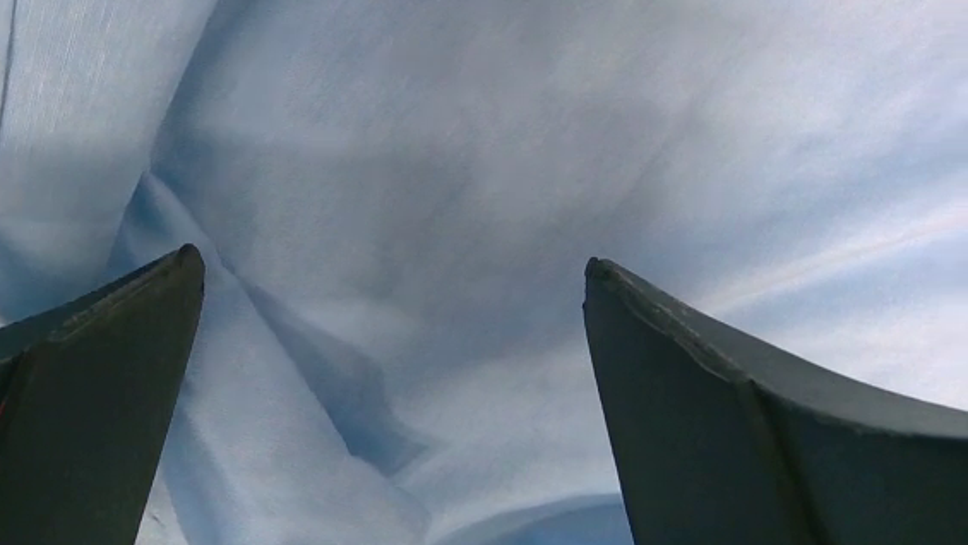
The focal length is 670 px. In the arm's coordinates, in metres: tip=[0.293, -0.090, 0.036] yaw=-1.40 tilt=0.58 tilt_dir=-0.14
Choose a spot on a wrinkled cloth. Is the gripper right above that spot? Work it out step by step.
Wrinkled cloth: pixel (523, 31)
Where the gripper would land: (376, 227)
Error right in the picture ≈ 0.035 m
Error up in the picture ≈ 0.049 m
Picture right, in the arm's axes = (cos(yaw), sin(yaw)) = (cos(-1.40), sin(-1.40)) = (0.170, -0.985)
Picture up, in the arm's axes = (-sin(yaw), cos(yaw)) = (0.985, 0.170)
Move = error right × picture right + error up × picture up = 0.035 × (0.170, -0.985) + 0.049 × (0.985, 0.170) = (0.054, -0.026) m
Goal = tip + move = (0.293, -0.090) + (0.054, -0.026) = (0.347, -0.116) m
Distance to move = √(0.054² + (-0.026)²) = 0.060 m
Lined up (within 0.02 m)? 0.060 ≥ 0.02, so no
